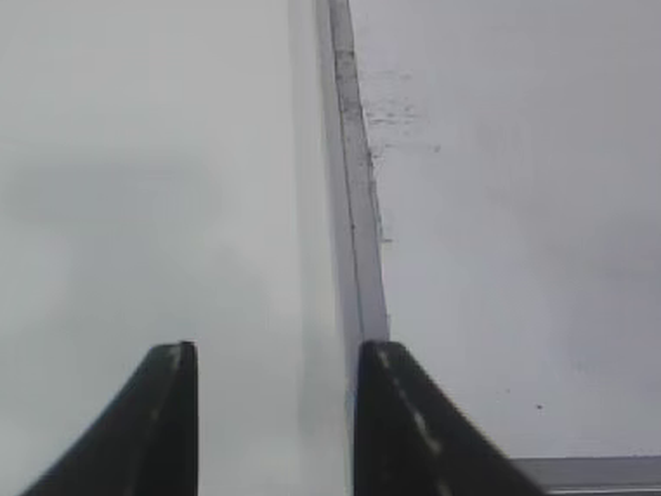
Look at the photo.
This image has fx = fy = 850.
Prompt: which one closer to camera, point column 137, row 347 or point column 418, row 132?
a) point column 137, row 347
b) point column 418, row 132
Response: a

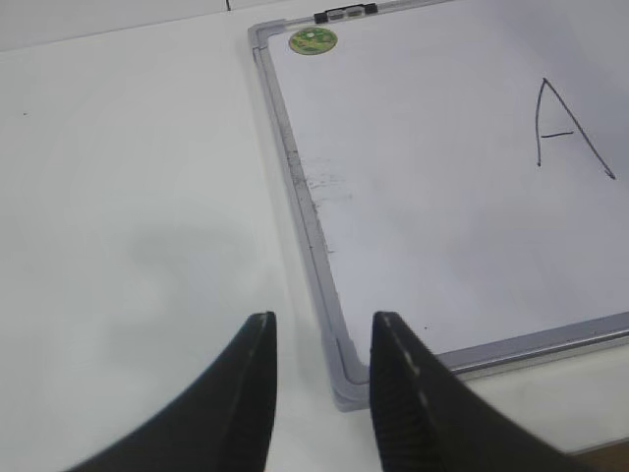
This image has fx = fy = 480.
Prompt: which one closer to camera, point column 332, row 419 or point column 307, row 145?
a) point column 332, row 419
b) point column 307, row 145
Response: a

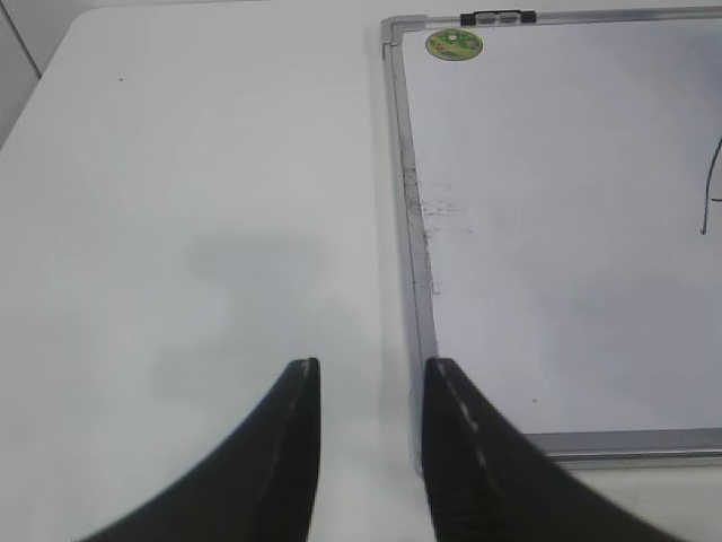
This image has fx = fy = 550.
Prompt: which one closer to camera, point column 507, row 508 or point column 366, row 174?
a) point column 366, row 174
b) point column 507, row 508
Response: b

